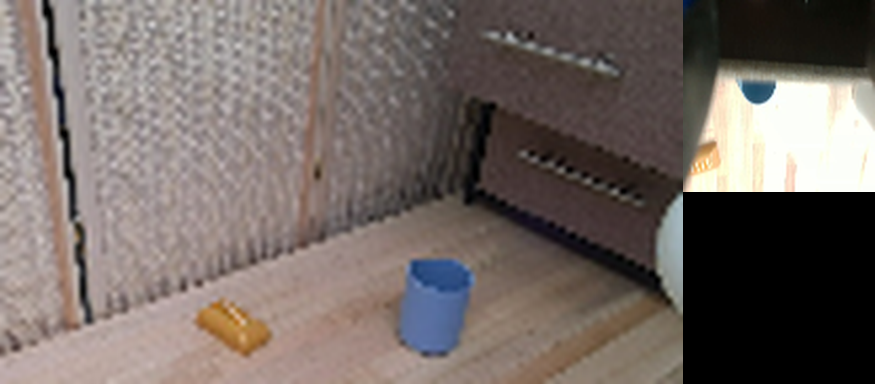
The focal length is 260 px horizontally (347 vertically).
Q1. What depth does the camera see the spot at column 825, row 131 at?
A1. 763 millimetres.

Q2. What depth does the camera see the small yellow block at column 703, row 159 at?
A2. 724 millimetres.

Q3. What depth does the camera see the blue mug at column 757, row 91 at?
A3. 594 millimetres.

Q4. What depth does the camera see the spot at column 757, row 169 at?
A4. 780 millimetres.

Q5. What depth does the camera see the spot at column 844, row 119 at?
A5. 755 millimetres.

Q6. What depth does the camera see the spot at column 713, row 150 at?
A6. 720 millimetres.

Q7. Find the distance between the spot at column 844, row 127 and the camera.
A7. 767 millimetres.

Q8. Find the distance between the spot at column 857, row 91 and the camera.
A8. 703 millimetres.

